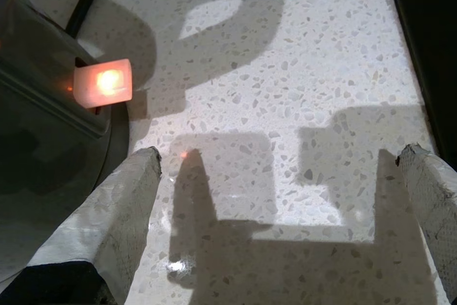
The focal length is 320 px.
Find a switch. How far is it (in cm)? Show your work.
Position in the image: (102, 83)
Endpoints: (72, 88), (132, 80)
Size in pixels = sqrt((132 - 72)**2 + (88 - 80)**2) = 61 px
Physical size ~ 2.3 cm
Distance = focal length * physical size / size in pixels = 320 * 2.3 / 61 = 12.1 cm
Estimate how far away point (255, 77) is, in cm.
16.0
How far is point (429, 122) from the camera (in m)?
0.14
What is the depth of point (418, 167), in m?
0.11
